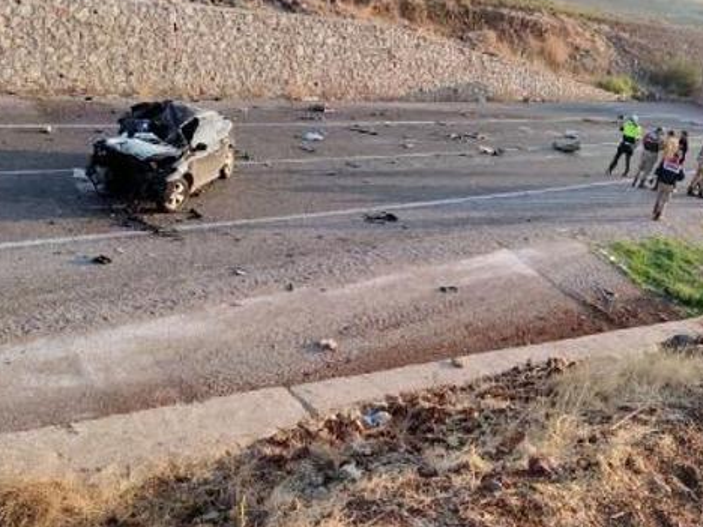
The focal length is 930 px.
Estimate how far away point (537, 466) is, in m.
6.609
